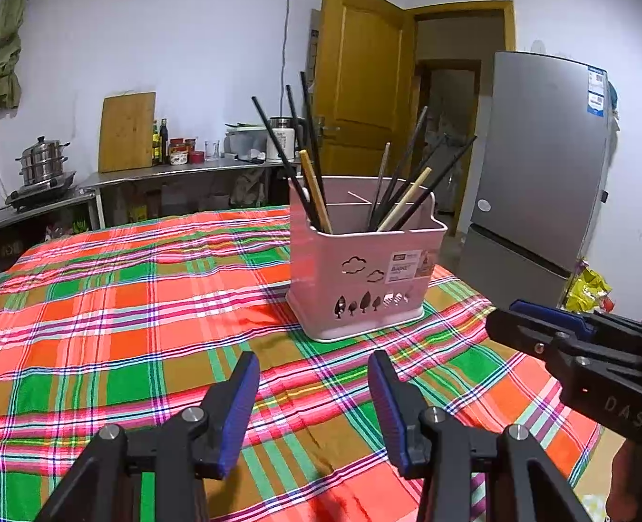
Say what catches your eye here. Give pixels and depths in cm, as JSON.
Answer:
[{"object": "fridge", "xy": [540, 160], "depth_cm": 78.0}]

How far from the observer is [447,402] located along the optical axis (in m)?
0.200

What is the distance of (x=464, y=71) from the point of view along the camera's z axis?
8.254 ft

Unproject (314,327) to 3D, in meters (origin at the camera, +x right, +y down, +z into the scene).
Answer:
(-0.006, 0.063, 0.274)

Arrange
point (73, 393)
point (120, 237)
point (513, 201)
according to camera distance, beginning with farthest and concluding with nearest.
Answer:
point (513, 201) → point (120, 237) → point (73, 393)

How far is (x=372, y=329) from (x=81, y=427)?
287 mm

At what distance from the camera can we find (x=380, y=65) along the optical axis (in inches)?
61.16

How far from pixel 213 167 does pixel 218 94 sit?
60.8 cm

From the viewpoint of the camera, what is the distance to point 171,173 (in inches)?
43.19

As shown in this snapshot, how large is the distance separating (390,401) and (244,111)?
183.6 centimetres

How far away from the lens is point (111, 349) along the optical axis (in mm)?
220

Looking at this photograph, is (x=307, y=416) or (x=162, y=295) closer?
(x=307, y=416)

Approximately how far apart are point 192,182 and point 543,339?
1.665m

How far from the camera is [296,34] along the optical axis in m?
1.502

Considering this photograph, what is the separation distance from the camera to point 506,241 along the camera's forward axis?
0.966m

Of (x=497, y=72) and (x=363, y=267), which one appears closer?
(x=363, y=267)

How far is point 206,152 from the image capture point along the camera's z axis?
149.7 cm

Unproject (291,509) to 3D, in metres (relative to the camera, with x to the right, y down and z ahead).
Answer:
(-0.016, 0.144, 0.124)
